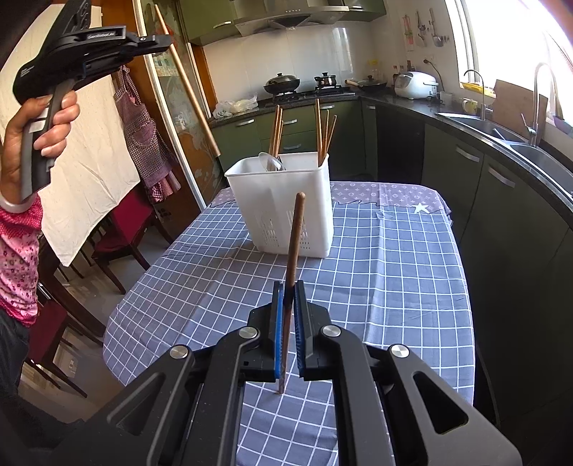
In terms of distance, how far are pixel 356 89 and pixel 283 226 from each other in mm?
1926

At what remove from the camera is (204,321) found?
30.7 cm

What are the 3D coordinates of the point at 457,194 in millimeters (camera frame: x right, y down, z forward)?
(721, -177, 701)

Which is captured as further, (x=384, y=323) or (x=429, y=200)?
(x=429, y=200)

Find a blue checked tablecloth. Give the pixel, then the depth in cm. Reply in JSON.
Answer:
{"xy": [394, 280], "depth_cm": 29.4}

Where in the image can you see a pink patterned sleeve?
(20, 258)

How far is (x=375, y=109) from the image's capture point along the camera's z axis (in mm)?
1279

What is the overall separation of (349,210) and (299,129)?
1.464 meters

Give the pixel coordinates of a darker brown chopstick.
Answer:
(293,247)

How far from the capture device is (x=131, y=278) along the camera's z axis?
5.120 ft

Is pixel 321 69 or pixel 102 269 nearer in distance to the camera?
pixel 102 269

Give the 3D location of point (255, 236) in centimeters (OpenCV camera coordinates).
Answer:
(-5.0, 0.0, 37.5)

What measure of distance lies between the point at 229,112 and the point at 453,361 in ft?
6.887

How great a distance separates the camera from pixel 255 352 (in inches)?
2.88

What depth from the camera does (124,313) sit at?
34.1 cm

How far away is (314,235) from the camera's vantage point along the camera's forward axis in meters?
0.327

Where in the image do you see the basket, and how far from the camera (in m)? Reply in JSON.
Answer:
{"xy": [283, 212], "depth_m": 0.314}

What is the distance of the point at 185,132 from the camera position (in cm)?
127.8

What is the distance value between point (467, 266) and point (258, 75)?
2.262 m

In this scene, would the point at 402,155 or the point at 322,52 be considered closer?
the point at 402,155

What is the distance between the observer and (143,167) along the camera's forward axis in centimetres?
111.8

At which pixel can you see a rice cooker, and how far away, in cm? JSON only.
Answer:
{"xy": [415, 84], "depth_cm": 103.2}
